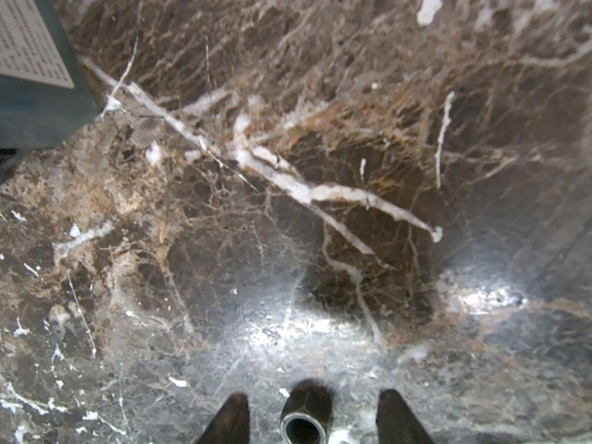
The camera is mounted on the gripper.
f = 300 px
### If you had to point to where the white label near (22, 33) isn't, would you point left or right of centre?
Right.

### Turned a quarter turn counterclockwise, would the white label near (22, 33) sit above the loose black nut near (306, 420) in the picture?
No.

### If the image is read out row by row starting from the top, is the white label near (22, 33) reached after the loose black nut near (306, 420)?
No.

